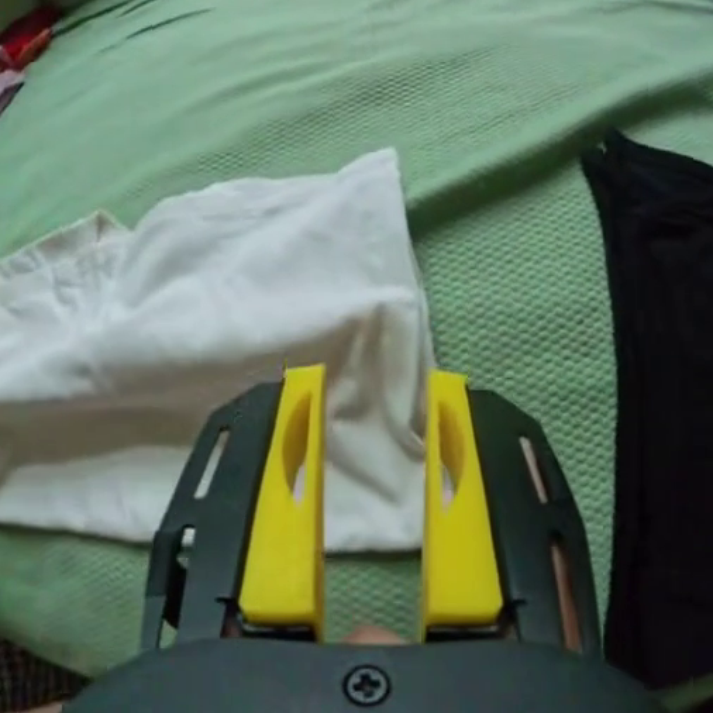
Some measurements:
What distance separates the spot at pixel (345, 557) from the camera, in inches? Approx. 9.2 inches
How far does the spot at pixel (323, 157) lie from the point of view of this shot, in inches? Approx. 13.8 inches
Which has the larger distance to the camera, the spot at pixel (605, 472) or the spot at pixel (72, 219)? The spot at pixel (72, 219)
How far back from the lens is the spot at pixel (348, 92), in inches? Approx. 14.4 inches
camera to the spot at pixel (538, 251) distance pls
In inches, please. Approx. 10.9 inches
The spot at pixel (605, 472) from the spot at pixel (323, 157), distance, in inches? Approx. 14.0 inches
